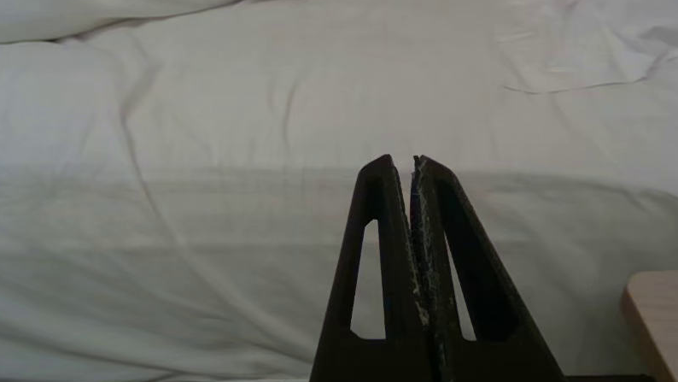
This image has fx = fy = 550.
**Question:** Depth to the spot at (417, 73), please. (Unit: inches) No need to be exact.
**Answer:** 18 inches

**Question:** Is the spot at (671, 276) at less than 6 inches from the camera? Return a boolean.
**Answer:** False

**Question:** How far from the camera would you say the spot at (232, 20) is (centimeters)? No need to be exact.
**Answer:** 55 centimeters

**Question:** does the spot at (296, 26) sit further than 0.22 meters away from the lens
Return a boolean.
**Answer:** True

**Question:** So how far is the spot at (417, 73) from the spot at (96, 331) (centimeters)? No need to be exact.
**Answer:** 35 centimeters

